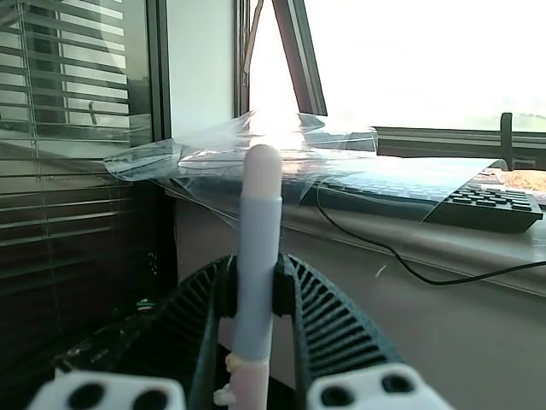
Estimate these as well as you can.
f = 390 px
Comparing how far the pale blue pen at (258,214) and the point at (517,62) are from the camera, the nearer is the pale blue pen at (258,214).
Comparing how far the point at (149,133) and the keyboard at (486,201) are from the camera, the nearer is the keyboard at (486,201).
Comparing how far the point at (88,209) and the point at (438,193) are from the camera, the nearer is the point at (438,193).
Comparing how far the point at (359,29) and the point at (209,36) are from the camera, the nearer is the point at (209,36).
